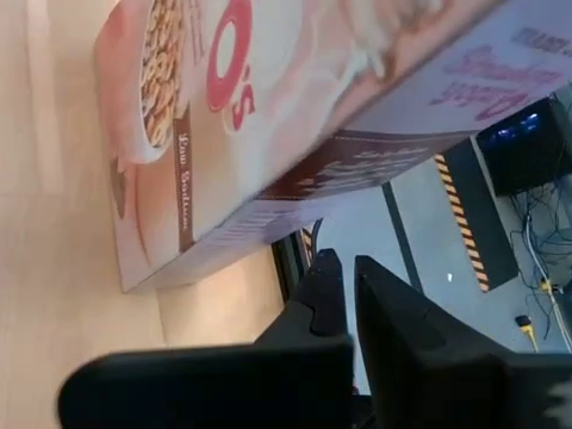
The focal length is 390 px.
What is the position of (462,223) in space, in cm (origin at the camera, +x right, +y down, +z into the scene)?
(100.6, 5.0, 212.5)

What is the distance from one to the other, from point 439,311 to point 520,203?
291.9cm

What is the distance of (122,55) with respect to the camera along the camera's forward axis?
248 mm

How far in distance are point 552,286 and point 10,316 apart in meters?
3.023

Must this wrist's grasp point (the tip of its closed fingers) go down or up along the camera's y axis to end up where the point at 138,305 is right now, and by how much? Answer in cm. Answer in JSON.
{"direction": "down", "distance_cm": 4.1}

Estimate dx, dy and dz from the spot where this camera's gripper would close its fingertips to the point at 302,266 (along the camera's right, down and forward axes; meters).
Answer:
(-0.005, 0.025, 0.218)

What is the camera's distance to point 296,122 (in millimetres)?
109

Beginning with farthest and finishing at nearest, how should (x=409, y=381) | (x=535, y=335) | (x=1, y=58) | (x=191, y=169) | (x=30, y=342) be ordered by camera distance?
(x=535, y=335)
(x=1, y=58)
(x=30, y=342)
(x=191, y=169)
(x=409, y=381)

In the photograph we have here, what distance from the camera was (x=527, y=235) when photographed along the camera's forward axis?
250.0 cm

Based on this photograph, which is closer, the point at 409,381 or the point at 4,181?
the point at 409,381

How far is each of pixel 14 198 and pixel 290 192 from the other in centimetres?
19.5

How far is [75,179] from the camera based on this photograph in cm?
26.4

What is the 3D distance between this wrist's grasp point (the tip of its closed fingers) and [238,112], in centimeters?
6.9

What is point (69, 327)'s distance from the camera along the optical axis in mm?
236

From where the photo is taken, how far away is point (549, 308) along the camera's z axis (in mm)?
2397

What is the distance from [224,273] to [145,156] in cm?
11.7

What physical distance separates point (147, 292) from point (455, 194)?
2.205 metres

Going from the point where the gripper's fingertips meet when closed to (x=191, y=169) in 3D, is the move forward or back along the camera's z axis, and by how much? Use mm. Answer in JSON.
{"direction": "forward", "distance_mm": 60}

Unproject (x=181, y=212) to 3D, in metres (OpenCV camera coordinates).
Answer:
(-0.046, -0.001, 0.178)

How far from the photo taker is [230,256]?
213 millimetres

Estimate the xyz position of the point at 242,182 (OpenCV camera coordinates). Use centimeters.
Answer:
(-1.5, -1.1, 13.5)

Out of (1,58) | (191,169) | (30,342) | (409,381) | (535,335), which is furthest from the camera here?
(535,335)

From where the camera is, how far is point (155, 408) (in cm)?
3.7

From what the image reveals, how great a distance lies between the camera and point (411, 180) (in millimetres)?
1993

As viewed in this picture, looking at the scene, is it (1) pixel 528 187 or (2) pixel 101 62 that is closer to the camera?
(2) pixel 101 62

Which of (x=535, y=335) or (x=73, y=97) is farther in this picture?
(x=535, y=335)

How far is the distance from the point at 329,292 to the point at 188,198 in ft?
0.353
